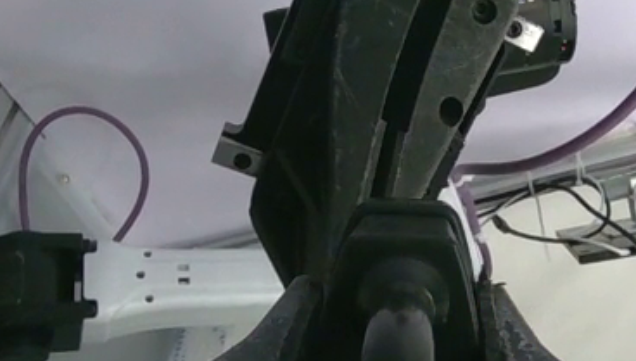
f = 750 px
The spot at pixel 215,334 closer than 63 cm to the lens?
nope

